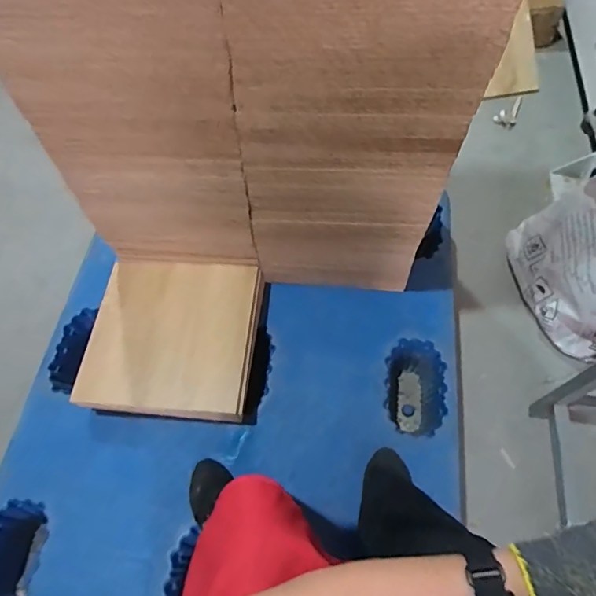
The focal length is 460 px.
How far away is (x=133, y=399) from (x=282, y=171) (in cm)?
56.6

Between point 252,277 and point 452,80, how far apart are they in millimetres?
633

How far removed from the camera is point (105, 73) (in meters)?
0.69

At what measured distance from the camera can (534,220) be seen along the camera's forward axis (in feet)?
4.19

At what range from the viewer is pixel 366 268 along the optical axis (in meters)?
1.10

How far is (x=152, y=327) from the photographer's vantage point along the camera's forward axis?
1.07 m

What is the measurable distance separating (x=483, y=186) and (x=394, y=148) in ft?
2.85

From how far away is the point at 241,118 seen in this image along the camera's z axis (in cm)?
73.3

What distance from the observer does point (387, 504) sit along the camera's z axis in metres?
0.90

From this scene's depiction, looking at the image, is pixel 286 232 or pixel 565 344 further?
pixel 565 344

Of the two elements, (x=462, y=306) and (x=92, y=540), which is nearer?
(x=92, y=540)

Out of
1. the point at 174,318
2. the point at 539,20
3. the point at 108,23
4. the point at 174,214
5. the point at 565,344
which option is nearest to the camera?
the point at 108,23

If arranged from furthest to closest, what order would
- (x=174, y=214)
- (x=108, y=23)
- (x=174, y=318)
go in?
(x=174, y=318)
(x=174, y=214)
(x=108, y=23)

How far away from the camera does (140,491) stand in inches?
39.00

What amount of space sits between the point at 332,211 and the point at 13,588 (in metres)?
1.09

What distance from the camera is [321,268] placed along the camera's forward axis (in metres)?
1.13

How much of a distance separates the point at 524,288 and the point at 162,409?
0.99 m

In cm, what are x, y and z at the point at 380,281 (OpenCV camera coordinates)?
(20.5, -4.0, 113.7)

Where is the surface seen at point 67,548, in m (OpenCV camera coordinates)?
(-0.479, 0.520, 0.955)

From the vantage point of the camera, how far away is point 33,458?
3.323 feet

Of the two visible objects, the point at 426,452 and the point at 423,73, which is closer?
the point at 423,73

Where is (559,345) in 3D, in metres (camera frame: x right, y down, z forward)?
(0.690, 0.125, 1.215)

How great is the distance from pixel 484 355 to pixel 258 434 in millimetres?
653
